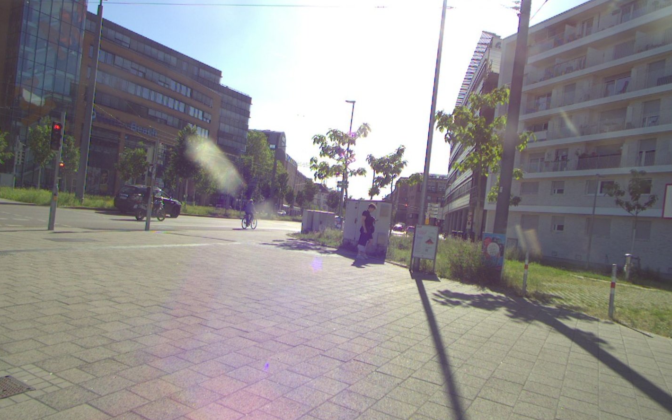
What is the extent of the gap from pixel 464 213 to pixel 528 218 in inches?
688

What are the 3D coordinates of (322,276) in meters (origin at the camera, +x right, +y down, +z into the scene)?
(-0.30, 1.37, 9.86)

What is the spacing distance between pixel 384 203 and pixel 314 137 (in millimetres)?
8559

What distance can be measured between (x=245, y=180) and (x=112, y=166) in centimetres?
3936

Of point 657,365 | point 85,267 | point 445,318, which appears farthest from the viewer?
point 85,267

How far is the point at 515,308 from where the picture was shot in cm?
854

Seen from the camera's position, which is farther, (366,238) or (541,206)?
(541,206)

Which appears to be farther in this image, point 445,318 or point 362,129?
point 362,129

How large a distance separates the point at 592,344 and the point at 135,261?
26.5 feet

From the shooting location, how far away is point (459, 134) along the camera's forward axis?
15136 millimetres

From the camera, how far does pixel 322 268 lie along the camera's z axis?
11.4 meters

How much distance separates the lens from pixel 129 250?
35.9 feet

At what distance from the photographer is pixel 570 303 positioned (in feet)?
33.3

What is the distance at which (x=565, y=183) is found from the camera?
41.2 meters

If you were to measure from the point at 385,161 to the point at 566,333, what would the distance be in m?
25.8

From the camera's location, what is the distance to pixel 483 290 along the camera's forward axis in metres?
10.6

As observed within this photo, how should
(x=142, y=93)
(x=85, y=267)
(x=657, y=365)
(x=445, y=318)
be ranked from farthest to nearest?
(x=142, y=93) → (x=85, y=267) → (x=445, y=318) → (x=657, y=365)

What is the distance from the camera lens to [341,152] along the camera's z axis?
23186 mm

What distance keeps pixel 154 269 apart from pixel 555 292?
31.9ft

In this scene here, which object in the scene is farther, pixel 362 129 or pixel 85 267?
pixel 362 129

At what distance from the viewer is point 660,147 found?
34.1m

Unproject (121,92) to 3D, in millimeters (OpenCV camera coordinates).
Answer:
(-34714, -18332, 74755)

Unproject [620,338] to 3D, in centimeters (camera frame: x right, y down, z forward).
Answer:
(411, 180, 688)
